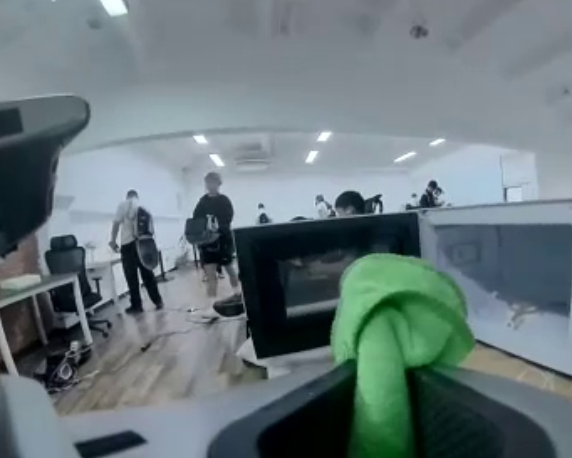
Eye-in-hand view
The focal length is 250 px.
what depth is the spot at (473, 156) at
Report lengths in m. Roughly 4.48m.
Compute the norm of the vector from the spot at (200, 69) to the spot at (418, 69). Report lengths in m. Roughly 2.95m.
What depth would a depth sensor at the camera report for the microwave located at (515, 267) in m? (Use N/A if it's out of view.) Roughly 0.42m.
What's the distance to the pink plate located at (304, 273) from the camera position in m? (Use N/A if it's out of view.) N/A
